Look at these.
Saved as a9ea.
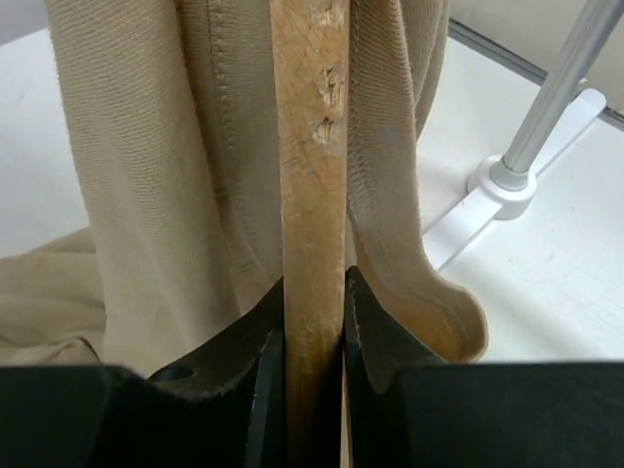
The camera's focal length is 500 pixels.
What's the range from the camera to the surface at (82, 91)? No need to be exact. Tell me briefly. Somewhere near 4 inches.
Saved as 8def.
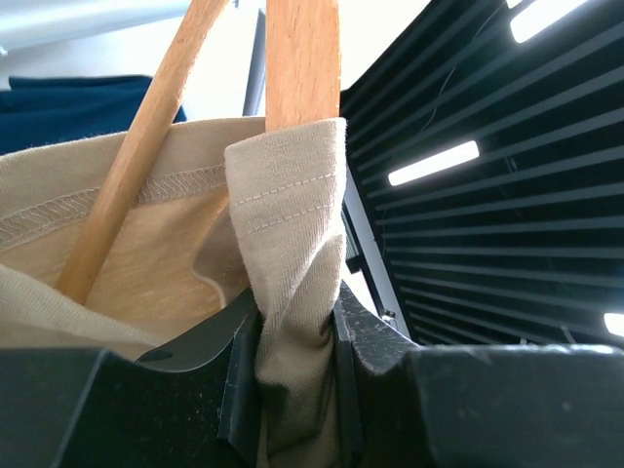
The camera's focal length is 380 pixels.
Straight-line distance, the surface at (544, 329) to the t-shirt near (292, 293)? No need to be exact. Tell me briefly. 118 inches or so.
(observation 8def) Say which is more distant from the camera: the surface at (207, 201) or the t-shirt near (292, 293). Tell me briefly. Probably the surface at (207, 201).
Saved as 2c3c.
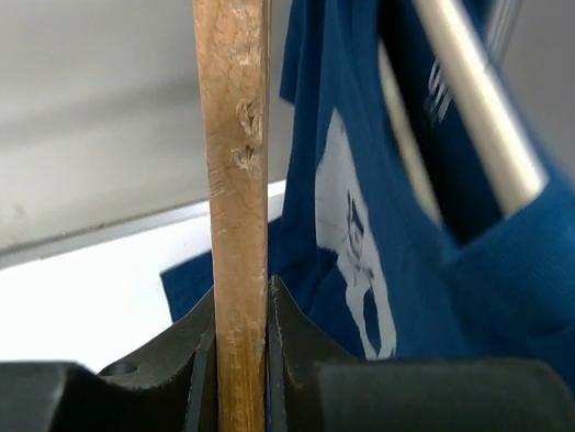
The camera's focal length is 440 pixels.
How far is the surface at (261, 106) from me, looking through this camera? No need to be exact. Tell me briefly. 3 inches or so.
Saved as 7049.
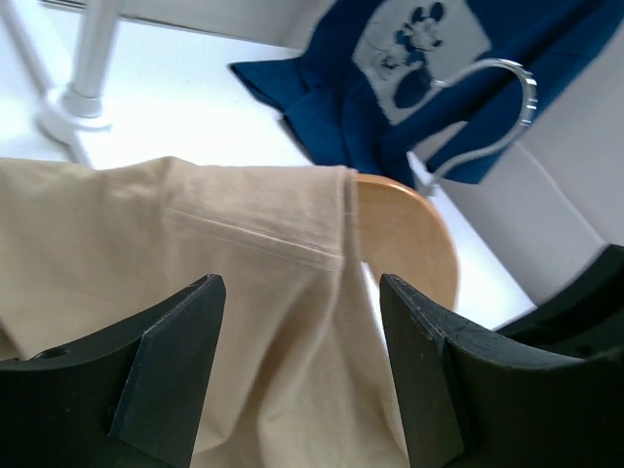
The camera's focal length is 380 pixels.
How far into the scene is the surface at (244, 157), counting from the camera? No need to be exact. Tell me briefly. About 19 inches from the camera.
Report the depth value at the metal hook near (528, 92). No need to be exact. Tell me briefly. Approximately 19 inches.
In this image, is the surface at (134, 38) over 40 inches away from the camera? No
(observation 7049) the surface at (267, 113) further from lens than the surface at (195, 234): Yes
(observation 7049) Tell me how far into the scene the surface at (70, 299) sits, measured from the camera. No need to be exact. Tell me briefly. Looks like 8 inches.
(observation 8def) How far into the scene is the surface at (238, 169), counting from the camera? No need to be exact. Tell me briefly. Somewhere near 4 inches.
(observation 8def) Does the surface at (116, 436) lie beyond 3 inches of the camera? No
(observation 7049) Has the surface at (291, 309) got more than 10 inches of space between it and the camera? No
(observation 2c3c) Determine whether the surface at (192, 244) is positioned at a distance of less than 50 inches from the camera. Yes
